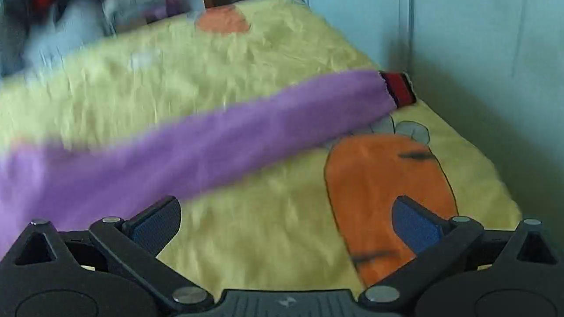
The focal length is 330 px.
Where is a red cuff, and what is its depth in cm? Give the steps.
Pixel: (399, 87)
Edge pixels: (393, 73), (407, 106)
Size in pixels = √((407 - 393)² + (106 - 73)²) = 36 px
True size ≈ 3.3 cm
Depth = focal length × true size / size in pixels = 330 × 3.3 / 36 = 30.2 cm
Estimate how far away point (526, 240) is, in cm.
6.8
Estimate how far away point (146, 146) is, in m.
0.272
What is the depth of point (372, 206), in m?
0.199
